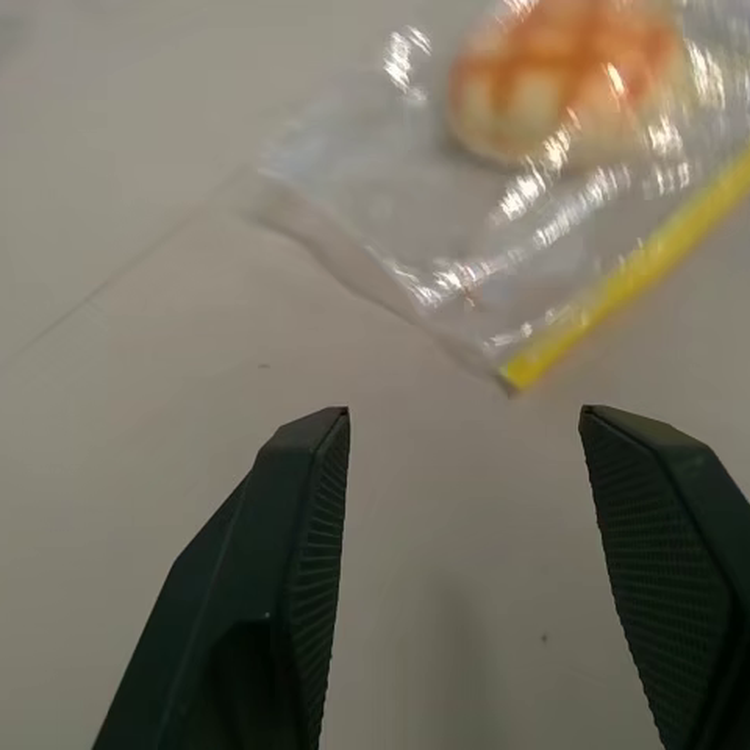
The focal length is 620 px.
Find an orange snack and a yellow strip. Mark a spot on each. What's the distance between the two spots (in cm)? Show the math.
Orange snack: pixel (558, 74), depth ≈ 21.9 cm
Yellow strip: pixel (683, 230), depth ≈ 17.7 cm
Gap in the image plane ≈ 7.1 cm
Depth gap = 21.9 − 17.7 = 4.2 cm
Distance = √(gap in the image plane² + depth gap²) = √(7.1² + 4.2²) = 8.2 cm
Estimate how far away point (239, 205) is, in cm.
21.8
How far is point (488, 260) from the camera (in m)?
0.185
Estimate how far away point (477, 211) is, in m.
0.196
